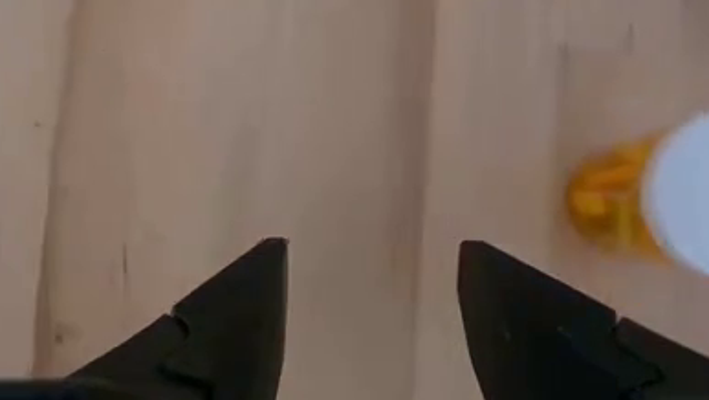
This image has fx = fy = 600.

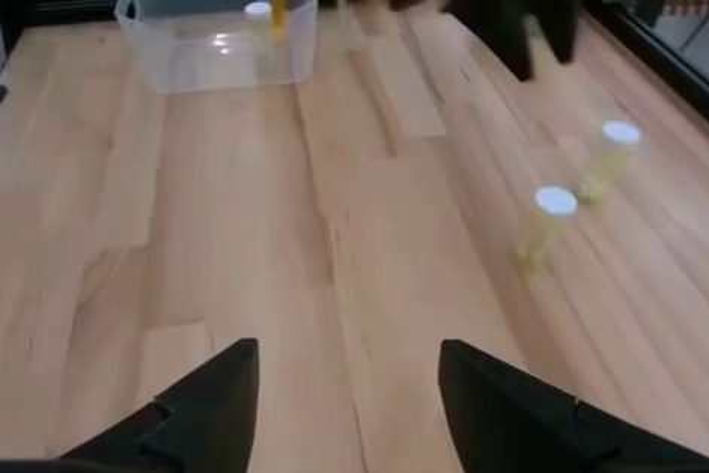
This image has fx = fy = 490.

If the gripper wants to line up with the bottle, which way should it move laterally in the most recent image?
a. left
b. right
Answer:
b.
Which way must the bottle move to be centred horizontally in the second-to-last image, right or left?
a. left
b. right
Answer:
a.
